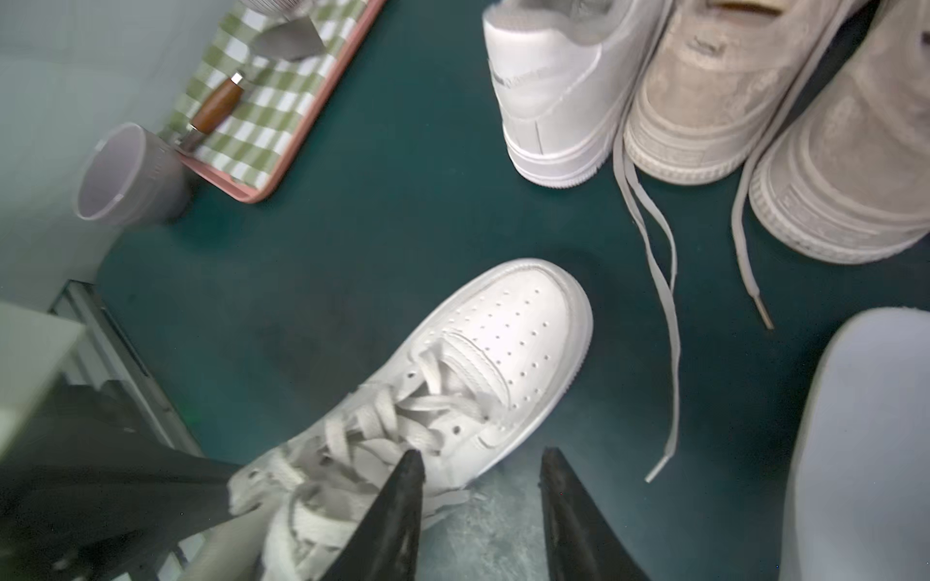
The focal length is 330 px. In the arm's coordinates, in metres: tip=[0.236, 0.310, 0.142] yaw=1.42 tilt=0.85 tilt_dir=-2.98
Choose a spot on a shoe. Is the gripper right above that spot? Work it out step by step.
Shoe: pixel (476, 378)
Where the gripper would land: (537, 438)
Error right in the picture: about -0.019 m
Error up in the picture: about 0.031 m
Picture right, in the arm's axes = (cos(yaw), sin(yaw)) = (cos(1.42), sin(1.42)) = (0.150, 0.989)
Picture up, in the arm's axes = (-sin(yaw), cos(yaw)) = (-0.989, 0.150)
Move = error right * picture right + error up * picture up = -0.019 * (0.150, 0.989) + 0.031 * (-0.989, 0.150) = (-0.034, -0.014) m
New position = tip + move = (0.236, 0.310) + (-0.034, -0.014) = (0.202, 0.296) m
Length of the move = sqrt((-0.034)^2 + (-0.014)^2) = 0.037 m
Lined up (within 0.02 m)? 0.037 >= 0.02, so no
